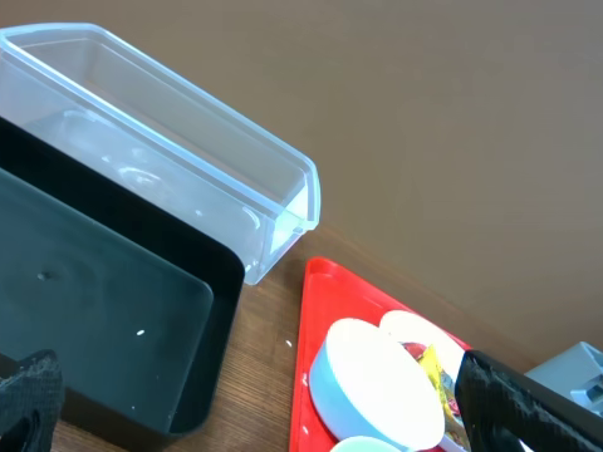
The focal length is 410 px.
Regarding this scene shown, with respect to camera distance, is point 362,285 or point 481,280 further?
point 481,280

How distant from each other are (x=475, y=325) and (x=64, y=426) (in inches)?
25.15

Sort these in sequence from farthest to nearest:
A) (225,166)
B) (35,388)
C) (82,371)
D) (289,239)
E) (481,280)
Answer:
1. (481,280)
2. (225,166)
3. (289,239)
4. (82,371)
5. (35,388)

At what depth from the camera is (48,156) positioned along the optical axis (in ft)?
1.056

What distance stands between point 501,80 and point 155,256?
482 mm

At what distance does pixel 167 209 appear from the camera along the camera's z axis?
36.1 centimetres

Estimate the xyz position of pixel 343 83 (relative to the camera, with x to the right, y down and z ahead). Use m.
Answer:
(0.055, -0.191, 0.554)

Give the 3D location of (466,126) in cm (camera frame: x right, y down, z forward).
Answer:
(22.3, -13.6, 57.6)

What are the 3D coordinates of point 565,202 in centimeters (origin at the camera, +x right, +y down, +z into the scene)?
(37.9, -3.4, 62.2)

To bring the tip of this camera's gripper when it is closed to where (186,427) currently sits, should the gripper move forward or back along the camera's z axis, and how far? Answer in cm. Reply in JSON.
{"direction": "forward", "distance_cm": 13.9}

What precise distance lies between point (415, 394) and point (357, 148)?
0.356 meters

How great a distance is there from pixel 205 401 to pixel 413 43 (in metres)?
0.485

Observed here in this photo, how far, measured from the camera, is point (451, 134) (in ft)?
1.912

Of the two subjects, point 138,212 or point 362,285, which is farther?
point 362,285

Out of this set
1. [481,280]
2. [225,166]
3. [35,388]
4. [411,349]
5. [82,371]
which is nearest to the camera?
[35,388]

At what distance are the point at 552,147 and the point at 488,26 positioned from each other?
190 mm

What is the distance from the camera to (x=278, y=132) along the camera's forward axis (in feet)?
1.933

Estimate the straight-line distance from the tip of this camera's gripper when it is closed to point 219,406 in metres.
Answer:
0.218

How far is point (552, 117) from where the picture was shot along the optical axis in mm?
567

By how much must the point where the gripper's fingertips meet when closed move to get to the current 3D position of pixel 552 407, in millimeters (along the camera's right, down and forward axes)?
(51, -4, -24)

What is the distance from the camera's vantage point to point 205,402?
0.790 feet

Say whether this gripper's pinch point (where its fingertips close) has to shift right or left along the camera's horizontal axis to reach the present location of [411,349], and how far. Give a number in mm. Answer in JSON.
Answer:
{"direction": "right", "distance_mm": 121}

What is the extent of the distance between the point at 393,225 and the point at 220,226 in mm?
356

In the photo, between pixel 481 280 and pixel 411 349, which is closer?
pixel 411 349

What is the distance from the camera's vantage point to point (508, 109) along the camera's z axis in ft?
1.851

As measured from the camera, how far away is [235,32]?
1.731ft

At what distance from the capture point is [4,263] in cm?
26.0
